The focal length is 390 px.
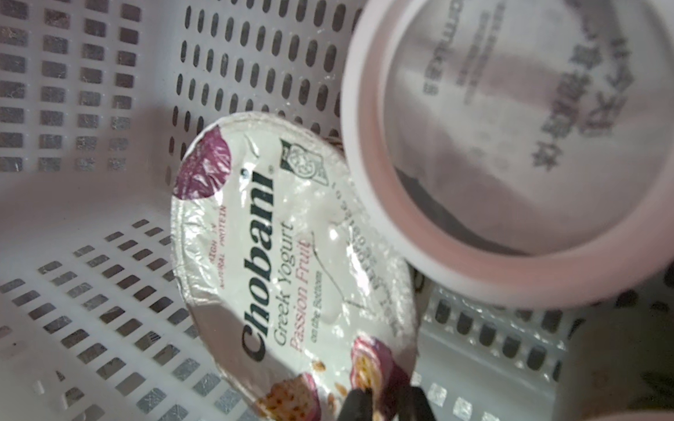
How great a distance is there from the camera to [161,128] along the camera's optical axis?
0.223 meters

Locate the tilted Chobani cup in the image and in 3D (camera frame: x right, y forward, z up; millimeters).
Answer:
(293, 269), at (-12, 115, -15)

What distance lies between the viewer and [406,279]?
9.1 centimetres

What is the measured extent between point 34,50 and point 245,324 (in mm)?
148

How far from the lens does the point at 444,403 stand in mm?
149

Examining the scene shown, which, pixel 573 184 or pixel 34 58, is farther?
pixel 34 58

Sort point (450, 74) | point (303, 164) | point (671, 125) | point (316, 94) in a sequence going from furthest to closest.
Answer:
1. point (316, 94)
2. point (303, 164)
3. point (450, 74)
4. point (671, 125)

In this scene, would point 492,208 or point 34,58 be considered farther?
point 34,58

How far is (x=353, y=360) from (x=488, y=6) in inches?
3.35

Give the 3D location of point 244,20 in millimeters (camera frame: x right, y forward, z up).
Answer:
(-42, 185, 83)

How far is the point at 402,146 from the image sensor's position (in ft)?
0.267

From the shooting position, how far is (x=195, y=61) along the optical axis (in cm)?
20.6

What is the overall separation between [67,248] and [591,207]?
0.709ft

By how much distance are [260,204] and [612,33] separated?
92mm

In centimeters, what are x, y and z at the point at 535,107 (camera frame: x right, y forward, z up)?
(3.7, 6.8, 1.8)

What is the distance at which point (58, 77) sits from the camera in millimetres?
190

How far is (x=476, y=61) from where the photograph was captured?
72mm

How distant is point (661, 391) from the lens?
0.081 meters
